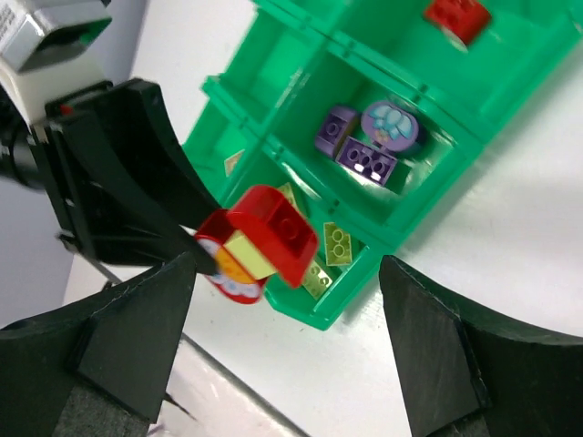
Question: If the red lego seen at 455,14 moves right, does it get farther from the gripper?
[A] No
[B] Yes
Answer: B

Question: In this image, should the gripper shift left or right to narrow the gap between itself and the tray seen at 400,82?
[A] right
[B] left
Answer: A

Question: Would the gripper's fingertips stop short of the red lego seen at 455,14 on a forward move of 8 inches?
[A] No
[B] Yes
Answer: B

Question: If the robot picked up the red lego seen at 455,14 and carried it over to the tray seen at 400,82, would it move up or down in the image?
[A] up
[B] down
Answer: B

